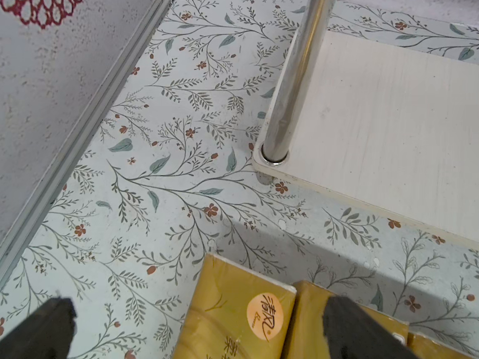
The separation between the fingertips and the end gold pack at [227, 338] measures 15.0 centimetres.
